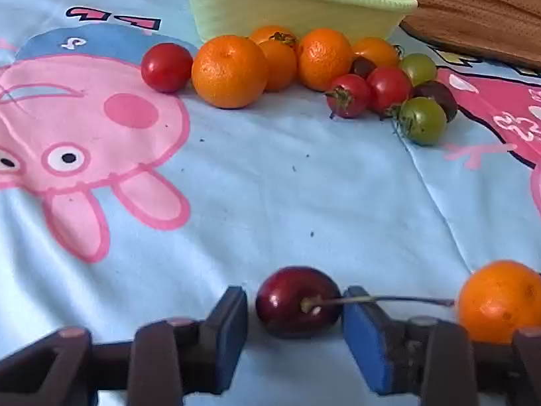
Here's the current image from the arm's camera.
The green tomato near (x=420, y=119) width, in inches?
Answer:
1.1 in
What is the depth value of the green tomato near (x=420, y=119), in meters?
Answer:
0.265 m
